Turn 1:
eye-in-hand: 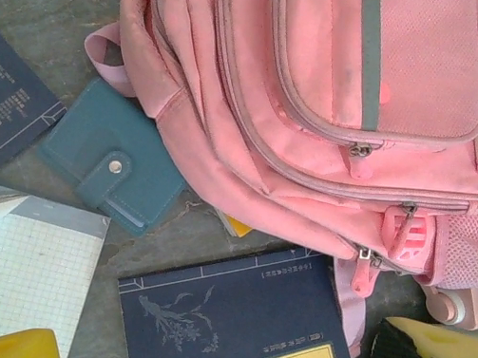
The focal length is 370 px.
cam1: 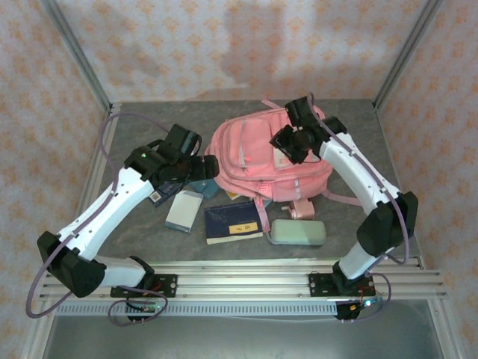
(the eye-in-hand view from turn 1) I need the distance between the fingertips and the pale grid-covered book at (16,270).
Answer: 221 millimetres.
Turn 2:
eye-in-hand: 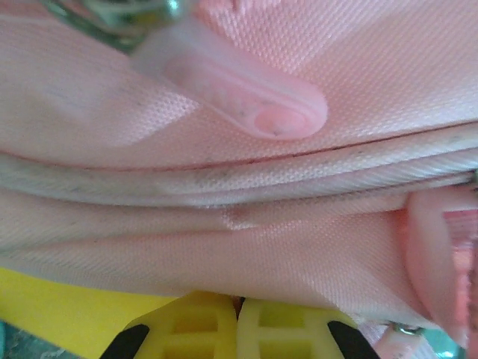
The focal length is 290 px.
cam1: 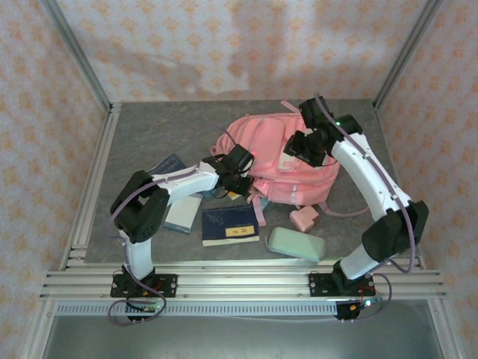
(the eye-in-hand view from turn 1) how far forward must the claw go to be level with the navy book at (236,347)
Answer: 153 millimetres.
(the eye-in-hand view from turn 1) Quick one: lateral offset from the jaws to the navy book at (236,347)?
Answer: Right: 17 millimetres.
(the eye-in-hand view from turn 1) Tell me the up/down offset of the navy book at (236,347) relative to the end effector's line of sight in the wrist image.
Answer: Down: 170 millimetres.
